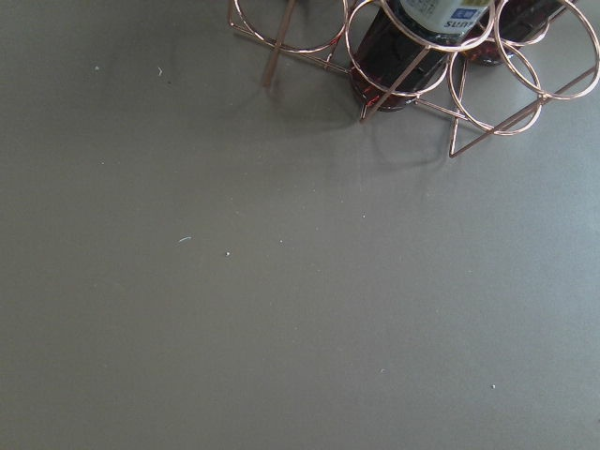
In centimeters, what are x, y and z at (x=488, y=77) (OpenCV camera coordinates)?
(18.6, -14.9, 43.1)

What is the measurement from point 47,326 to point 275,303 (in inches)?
6.19

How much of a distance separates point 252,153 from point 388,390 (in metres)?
0.217

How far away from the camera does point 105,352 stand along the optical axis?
299 millimetres

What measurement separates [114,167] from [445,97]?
11.78 inches

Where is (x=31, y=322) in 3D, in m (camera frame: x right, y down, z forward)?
(-0.181, 0.064, 0.292)

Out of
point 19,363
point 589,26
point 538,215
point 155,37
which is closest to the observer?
point 19,363

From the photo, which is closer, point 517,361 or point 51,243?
point 51,243

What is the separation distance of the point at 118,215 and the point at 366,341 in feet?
0.695

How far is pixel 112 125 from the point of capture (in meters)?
0.332

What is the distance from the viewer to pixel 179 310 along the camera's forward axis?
0.317 metres

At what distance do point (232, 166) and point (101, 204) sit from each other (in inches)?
3.99

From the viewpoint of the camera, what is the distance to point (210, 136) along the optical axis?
34.9 centimetres

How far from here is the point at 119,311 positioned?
1.006ft

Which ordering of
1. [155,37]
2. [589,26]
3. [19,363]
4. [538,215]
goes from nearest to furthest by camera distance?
1. [19,363]
2. [589,26]
3. [155,37]
4. [538,215]

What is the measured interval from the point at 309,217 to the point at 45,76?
0.228 m

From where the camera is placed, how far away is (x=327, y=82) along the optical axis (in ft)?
1.265

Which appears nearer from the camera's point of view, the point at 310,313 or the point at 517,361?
the point at 310,313

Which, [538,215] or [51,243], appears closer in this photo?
[51,243]

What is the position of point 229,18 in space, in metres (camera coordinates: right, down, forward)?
(-0.061, -0.179, 0.373)

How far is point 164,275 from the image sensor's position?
12.56 inches

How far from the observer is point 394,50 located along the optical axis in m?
0.316

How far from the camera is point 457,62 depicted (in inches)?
16.70
